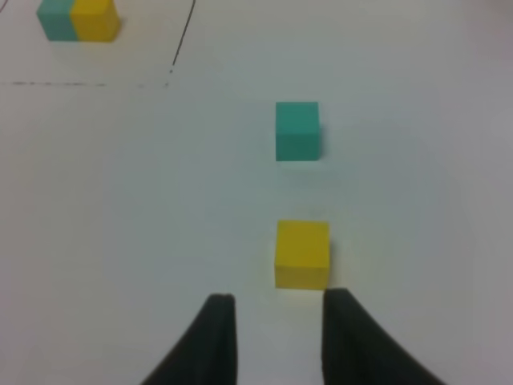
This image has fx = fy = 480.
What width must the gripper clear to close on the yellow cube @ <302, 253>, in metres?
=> roughly 0.038 metres
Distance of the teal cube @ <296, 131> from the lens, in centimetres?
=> roughly 41.2 centimetres
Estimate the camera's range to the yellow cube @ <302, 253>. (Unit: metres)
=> roughly 0.342 metres
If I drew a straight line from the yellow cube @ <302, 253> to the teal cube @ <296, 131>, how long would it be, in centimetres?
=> roughly 11.9 centimetres
